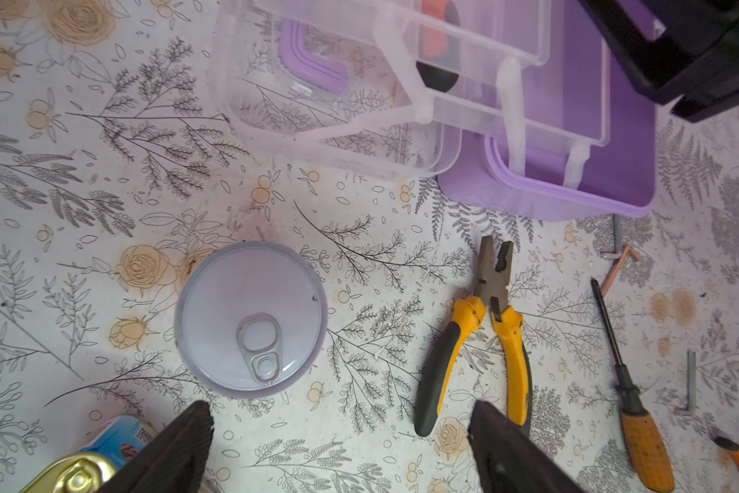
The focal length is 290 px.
In the left-right direction, the screwdriver at [630, 392] is displaced from the claw by twenty-eight centimetres to the right.
The straight-line distance between the gripper tips and the pliers at [469, 312] is seventeen centimetres.
The Euclidean distance from the gripper fingertips to the round tin at [251, 320] is seven centimetres.
Moving straight along its axis, the tool tip reaches the level of the screwdriver at [630, 392] after thirteen centimetres.
